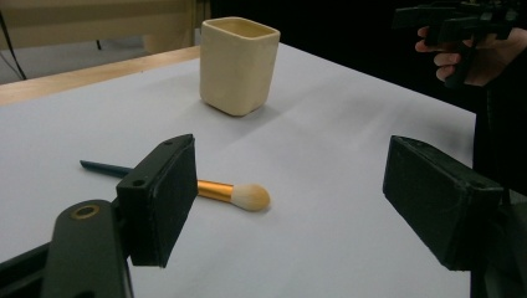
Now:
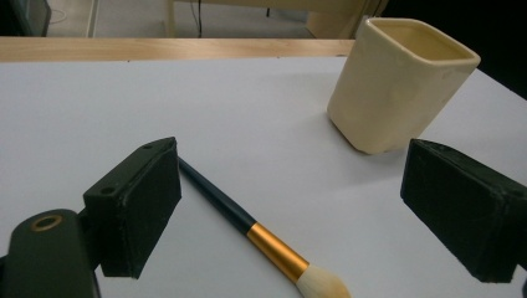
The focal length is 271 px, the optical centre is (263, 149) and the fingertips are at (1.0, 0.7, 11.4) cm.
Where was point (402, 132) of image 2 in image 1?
[256, 91]
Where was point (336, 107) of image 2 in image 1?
[206, 91]
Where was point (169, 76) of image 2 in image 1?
[45, 111]
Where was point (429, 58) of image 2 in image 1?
[251, 37]
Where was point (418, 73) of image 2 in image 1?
[248, 48]
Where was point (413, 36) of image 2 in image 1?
[237, 27]
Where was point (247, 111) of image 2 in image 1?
[138, 116]
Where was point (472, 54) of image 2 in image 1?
[274, 30]
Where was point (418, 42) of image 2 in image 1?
[242, 30]
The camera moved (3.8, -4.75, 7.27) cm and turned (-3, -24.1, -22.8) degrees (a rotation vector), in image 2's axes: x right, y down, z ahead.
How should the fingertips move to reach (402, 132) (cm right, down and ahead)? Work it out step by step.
In image 1: (256, 91)
Lens distortion: small
Without the rotation = (256, 91) rotated by (3, 24.1, 22.8) degrees = (404, 96)
Parallax in y = 96 − 132 = -36 px
Pixels from centre = 96 − 149 = -53 px
Depth = (focal length × move down − pixels from centre × move ahead) / parallax = (271 × (-4.75) − (-53) × 7.27) / (-36) = (-1287.25 − (-385.31)) / (-36) = -901.94 / (-36) = 25.1 cm
Right of the camera = (x − centre x) × depth / focal length = (402 − 263) × 25.1 / 271 = 12.9 cm
Down from the camera = (y − centre y) × depth / focal length = (132 − 149) × 25.1 / 271 = -1.6 cm
From the fingertips = (right, down, depth) − fingertips = (12.9, -1.6, 25.1) − (1.0, 0.7, 11.4) = (11.9, -2.3, 13.7) cm
Would the fingertips close on that exact spot? no
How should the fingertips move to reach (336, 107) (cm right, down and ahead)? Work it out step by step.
In image 1: (206, 91)
Lens distortion: small
Without the rotation = (206, 91) rotated by (3, 24.1, 22.8) degrees = (350, 80)
Parallax in y = 80 − 107 = -27 px
Pixels from centre = 80 − 149 = -69 px
Depth = (focal length × move down − pixels from centre × move ahead) / parallax = (271 × (-4.75) − (-69) × 7.27) / (-27) = (-1287.25 − (-501.63)) / (-27) = -785.62 / (-27) = 29.1 cm
Right of the camera = (x − centre x) × depth / focal length = (336 − 263) × 29.1 / 271 = 7.8 cm
Down from the camera = (y − centre y) × depth / focal length = (107 − 149) × 29.1 / 271 = -4.5 cm
From the fingertips = (right, down, depth) − fingertips = (7.8, -4.5, 29.1) − (1.0, 0.7, 11.4) = (6.8, -5.2, 17.7) cm
Would the fingertips close on that exact spot? no
